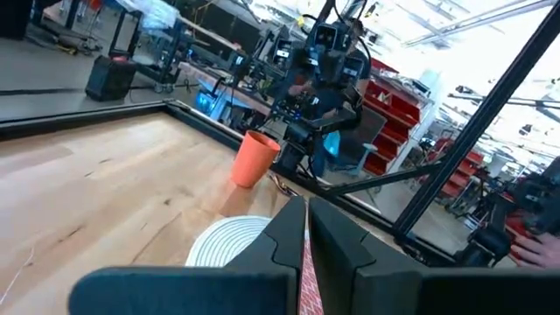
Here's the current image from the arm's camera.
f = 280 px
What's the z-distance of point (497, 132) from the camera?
~444.7 cm
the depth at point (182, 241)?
~36.0 cm
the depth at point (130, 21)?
~363.2 cm
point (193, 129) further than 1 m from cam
No
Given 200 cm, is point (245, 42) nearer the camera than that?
No
